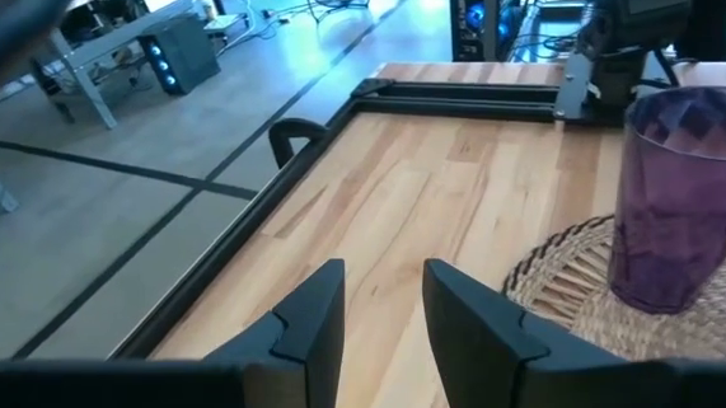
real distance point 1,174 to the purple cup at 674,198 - 405.2 centimeters
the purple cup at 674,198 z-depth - 26.8 centimeters
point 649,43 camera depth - 46.6 centimeters
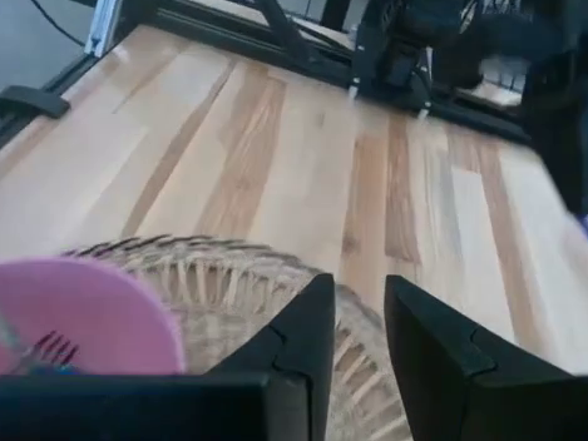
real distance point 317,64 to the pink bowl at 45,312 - 49.8 centimeters
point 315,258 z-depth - 37.6 centimeters
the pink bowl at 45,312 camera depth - 24.9 centimeters
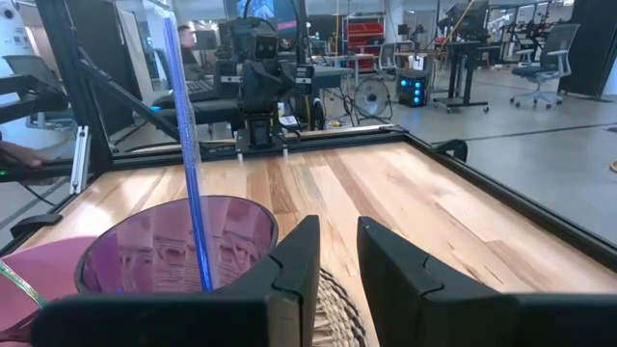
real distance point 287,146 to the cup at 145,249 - 60.6 centimeters
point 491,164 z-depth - 286.0 centimeters
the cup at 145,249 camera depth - 18.0 centimeters
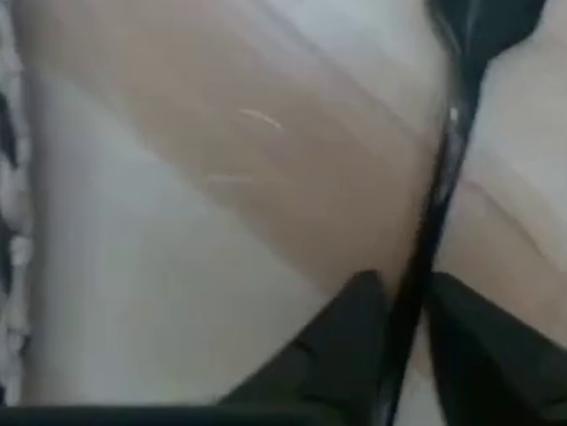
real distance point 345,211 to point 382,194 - 0.6 centimeters
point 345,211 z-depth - 7.9 centimeters
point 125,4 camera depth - 7.9 centimeters
